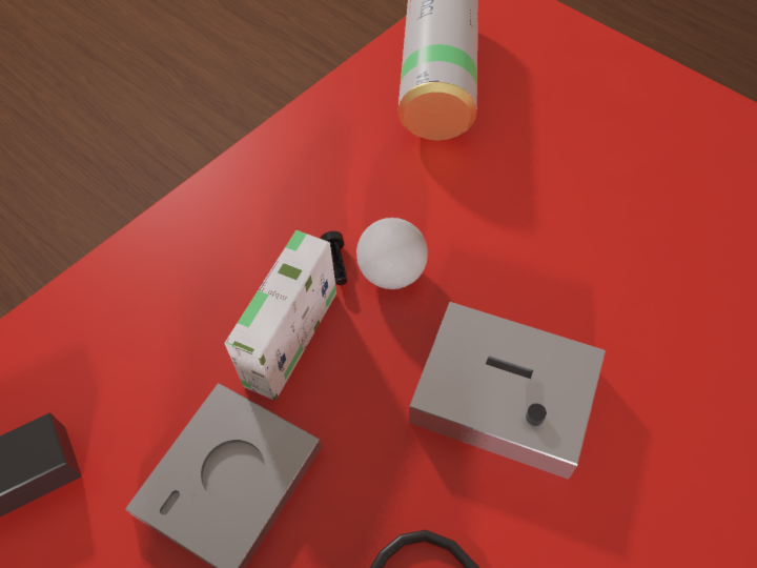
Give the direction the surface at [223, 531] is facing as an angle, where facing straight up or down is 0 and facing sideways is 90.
0°

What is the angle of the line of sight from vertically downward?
32°

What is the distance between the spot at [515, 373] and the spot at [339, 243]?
137 millimetres

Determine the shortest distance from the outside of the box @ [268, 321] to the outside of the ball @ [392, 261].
16 millimetres

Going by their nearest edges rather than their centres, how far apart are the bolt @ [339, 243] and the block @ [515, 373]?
65 millimetres

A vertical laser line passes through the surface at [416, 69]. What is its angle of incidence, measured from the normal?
35°

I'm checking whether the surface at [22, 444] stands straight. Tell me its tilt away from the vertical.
90°

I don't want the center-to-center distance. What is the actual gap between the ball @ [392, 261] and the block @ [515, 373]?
27 millimetres

